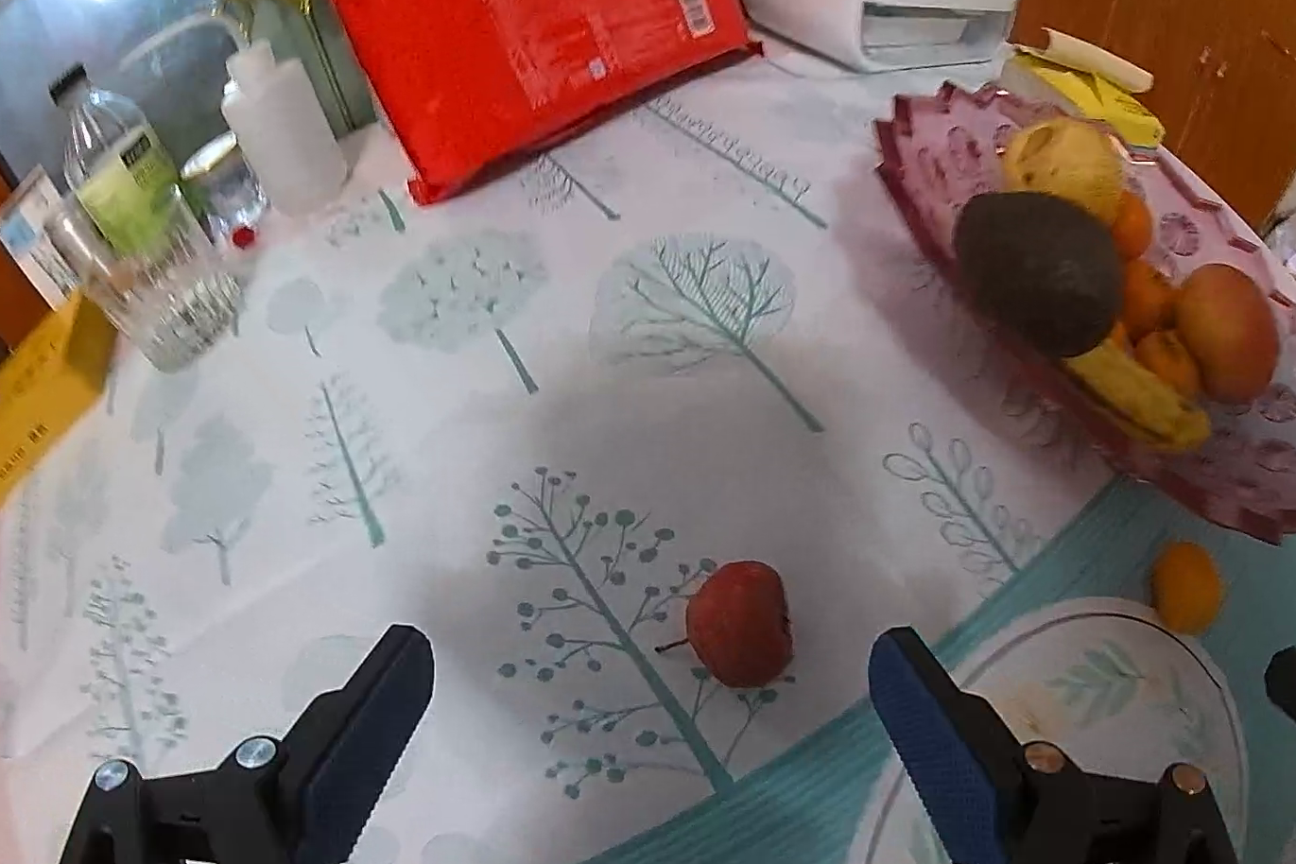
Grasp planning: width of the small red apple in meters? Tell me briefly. Somewhere near 0.030 metres.
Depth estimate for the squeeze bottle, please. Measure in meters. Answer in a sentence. It's about 0.264 metres away.
